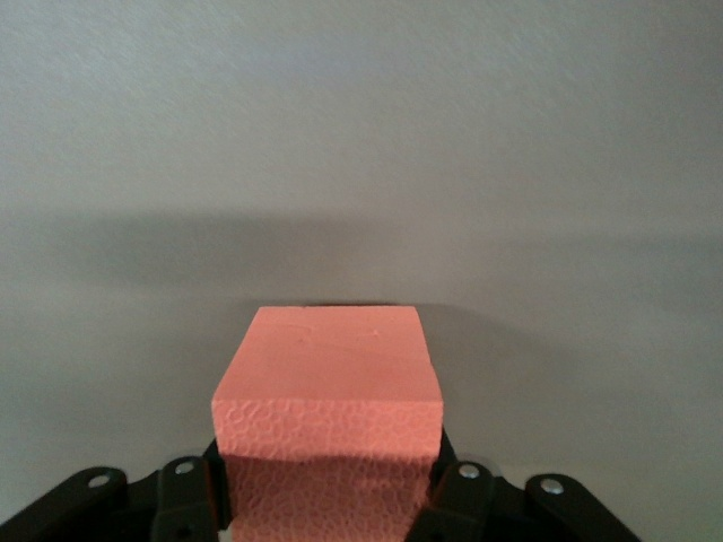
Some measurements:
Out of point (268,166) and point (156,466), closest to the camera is point (268,166).
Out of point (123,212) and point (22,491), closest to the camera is point (123,212).
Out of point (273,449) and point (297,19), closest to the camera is point (273,449).
